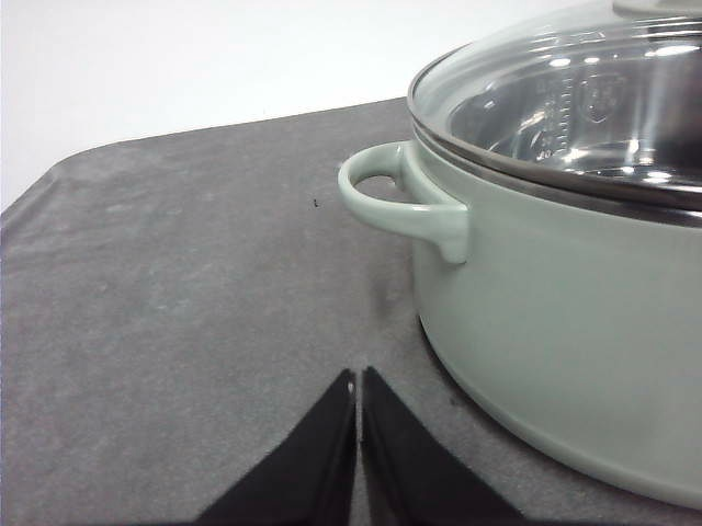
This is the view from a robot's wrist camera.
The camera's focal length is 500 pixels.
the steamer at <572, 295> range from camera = 16 centimetres
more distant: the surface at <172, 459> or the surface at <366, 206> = The surface at <172, 459>
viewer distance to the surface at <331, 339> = 32 centimetres
